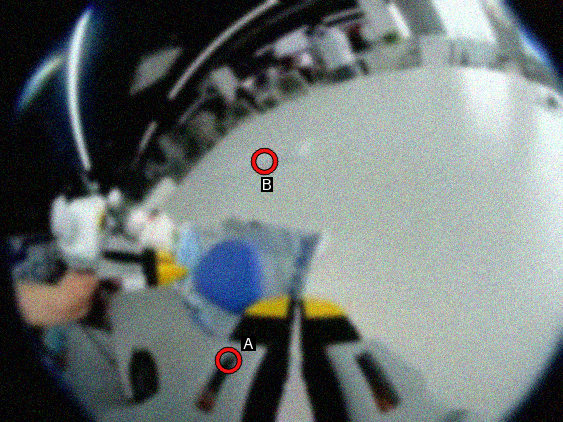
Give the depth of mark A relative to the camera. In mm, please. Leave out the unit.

48

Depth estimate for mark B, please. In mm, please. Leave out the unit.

367

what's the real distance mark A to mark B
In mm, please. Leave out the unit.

359

